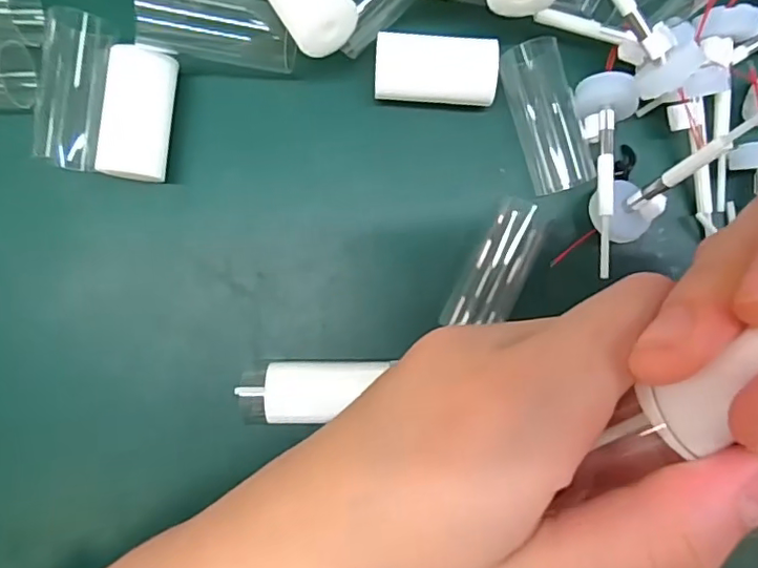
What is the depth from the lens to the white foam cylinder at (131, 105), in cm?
19.6
